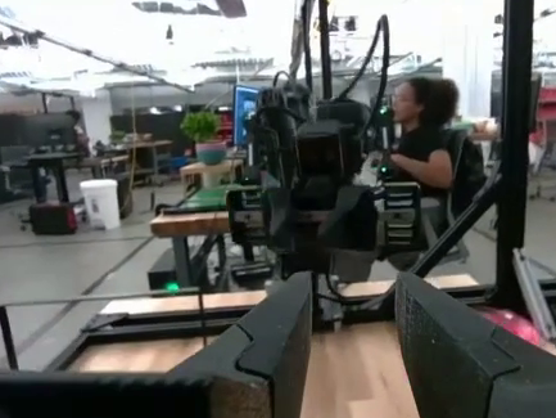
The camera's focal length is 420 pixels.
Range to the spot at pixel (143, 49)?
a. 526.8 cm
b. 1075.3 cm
a
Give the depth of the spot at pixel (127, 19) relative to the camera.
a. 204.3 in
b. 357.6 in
a
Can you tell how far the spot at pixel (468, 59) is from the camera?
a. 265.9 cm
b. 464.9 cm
b
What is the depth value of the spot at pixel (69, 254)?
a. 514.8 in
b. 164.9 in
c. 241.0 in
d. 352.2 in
b
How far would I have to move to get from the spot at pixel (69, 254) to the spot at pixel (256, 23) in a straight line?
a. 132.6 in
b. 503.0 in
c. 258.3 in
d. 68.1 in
a
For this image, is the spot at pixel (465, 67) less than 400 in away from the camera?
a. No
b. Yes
b
